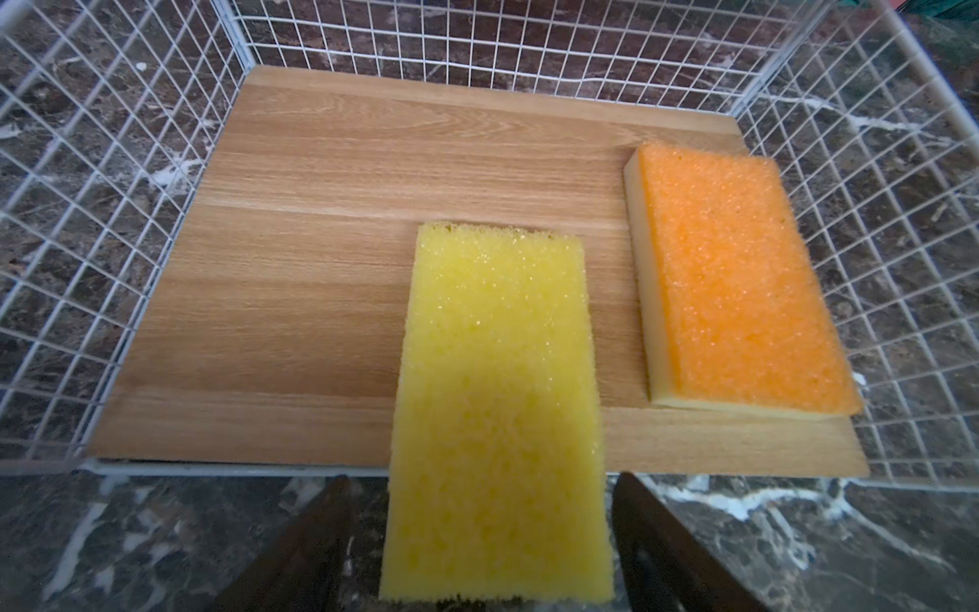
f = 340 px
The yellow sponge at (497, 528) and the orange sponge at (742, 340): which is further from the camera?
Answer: The orange sponge.
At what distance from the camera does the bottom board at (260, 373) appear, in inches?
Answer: Approx. 5.1 inches.
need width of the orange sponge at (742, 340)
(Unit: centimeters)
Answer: Approx. 7.4 centimeters.
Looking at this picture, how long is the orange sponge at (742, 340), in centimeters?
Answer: Approx. 11.5 centimeters.
